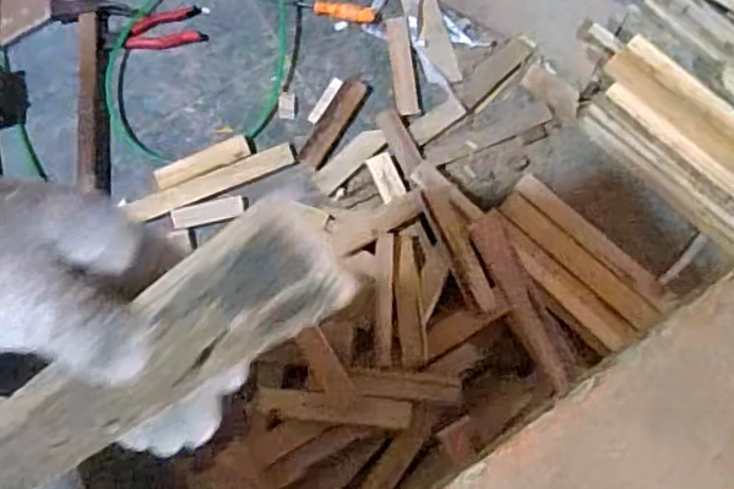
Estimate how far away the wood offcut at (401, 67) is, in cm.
115.5
